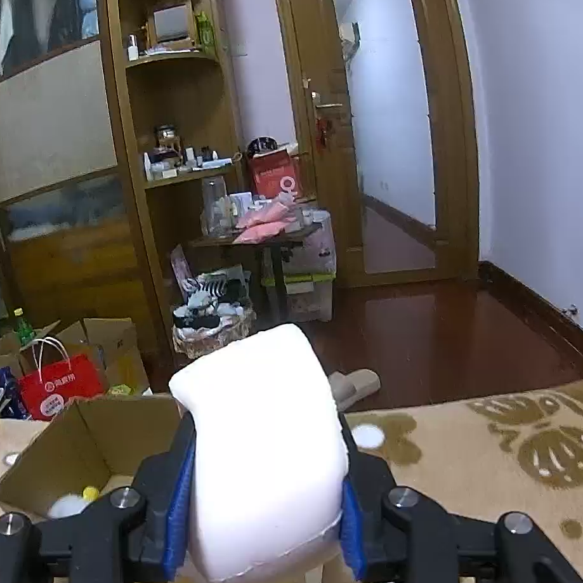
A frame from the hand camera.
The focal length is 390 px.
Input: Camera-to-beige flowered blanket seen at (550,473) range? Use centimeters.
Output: 28.1
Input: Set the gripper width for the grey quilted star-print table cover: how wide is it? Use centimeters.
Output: Not in the image.
